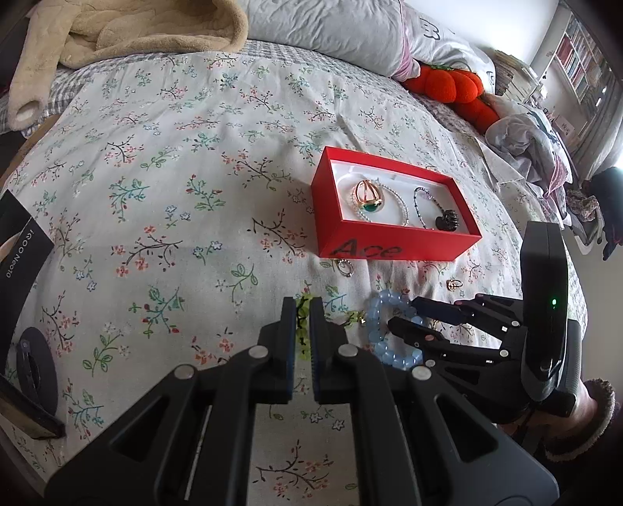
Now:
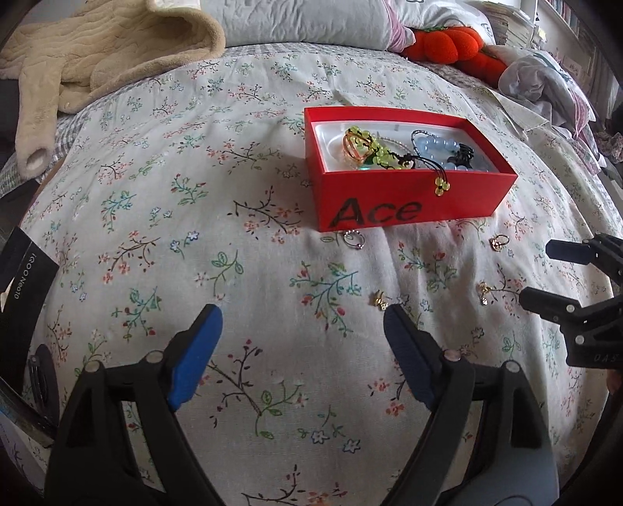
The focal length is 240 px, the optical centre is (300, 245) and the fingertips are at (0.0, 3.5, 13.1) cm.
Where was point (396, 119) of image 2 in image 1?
[396, 170]
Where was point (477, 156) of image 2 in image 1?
[452, 213]
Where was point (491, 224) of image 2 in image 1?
[451, 268]
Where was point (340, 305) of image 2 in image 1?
[332, 319]
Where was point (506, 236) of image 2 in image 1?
[460, 281]
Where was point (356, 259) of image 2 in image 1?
[346, 284]
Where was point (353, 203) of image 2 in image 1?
[353, 242]
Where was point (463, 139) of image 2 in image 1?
[445, 196]
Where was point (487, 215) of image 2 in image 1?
[449, 260]
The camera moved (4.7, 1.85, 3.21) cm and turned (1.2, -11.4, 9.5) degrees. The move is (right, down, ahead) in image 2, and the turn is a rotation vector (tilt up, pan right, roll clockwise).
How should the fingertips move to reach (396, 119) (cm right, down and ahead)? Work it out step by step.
Same point in image 1: (396, 170)
Lens distortion: too large to triangulate
Depth: about 18.9 cm
Right of the camera: about 9.0 cm
Down from the camera: about -11.8 cm
From the fingertips = (right, down, depth) - fingertips = (9.0, -11.8, 18.9) - (0.0, 3.5, 13.1) = (9.0, -15.3, 5.8) cm
Is that point where the fingertips would close? no
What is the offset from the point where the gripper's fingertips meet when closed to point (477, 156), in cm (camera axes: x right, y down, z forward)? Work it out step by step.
Same point in image 1: (452, 213)
Lens distortion: too large to triangulate
Depth: about 16.7 cm
Right of the camera: about 16.4 cm
Down from the camera: about -8.3 cm
From the fingertips = (right, down, depth) - fingertips = (16.4, -8.3, 16.7) - (0.0, 3.5, 13.1) = (16.4, -11.8, 3.6) cm
Is that point where the fingertips would close? no
